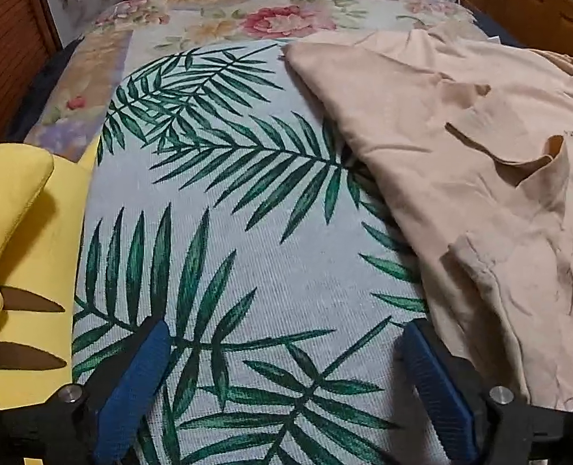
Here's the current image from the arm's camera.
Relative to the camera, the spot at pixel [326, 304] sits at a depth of 119 millimeters.
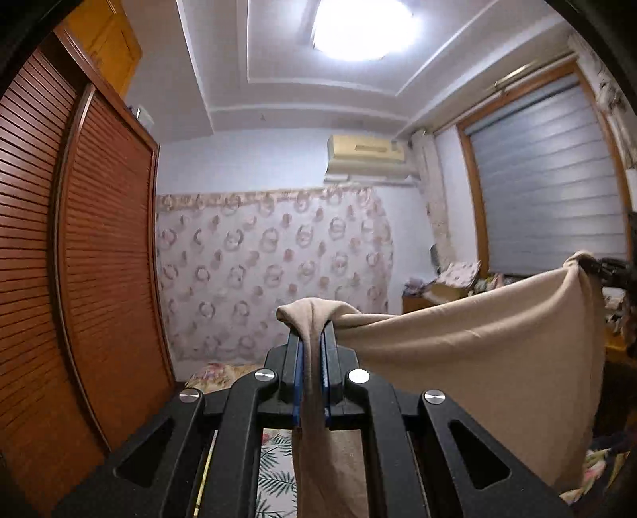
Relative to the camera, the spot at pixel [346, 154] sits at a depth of 1970 millimeters.
